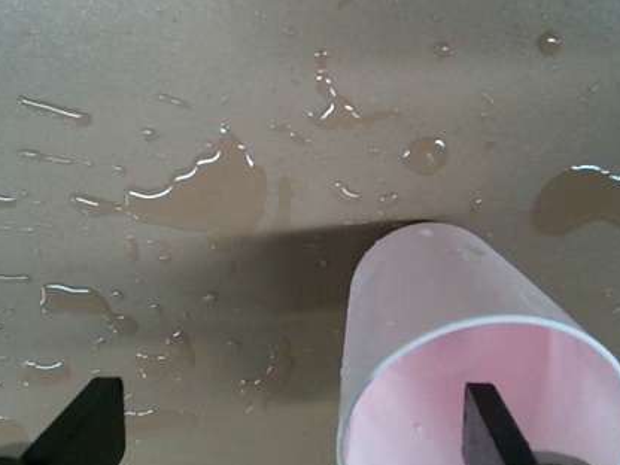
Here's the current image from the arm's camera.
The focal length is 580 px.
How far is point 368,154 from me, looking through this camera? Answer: 20.3 centimeters
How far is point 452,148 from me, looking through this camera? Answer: 20.3 centimeters
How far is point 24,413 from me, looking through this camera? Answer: 24.9 centimeters
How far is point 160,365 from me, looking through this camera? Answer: 24.0 centimeters
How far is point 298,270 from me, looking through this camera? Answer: 22.3 centimeters
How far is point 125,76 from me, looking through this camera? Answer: 19.2 centimeters
